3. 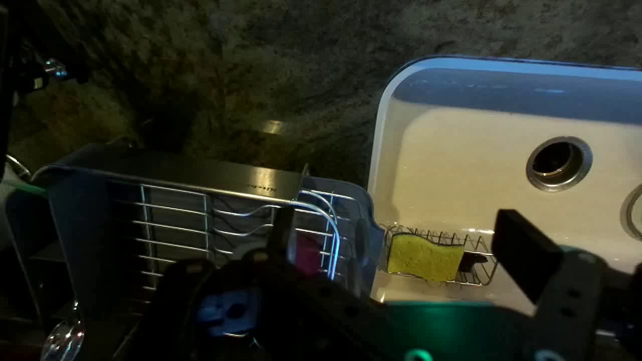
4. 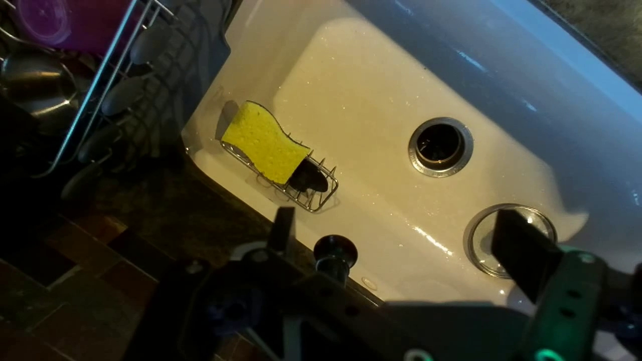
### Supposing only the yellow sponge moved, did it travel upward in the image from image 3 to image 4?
yes

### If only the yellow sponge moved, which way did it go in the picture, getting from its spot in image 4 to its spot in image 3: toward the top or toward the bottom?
toward the bottom

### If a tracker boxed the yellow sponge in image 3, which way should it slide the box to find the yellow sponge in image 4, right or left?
left

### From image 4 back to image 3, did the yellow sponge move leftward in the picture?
no

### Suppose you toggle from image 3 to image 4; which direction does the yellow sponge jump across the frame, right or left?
left

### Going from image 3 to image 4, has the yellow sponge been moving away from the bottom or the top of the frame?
the bottom

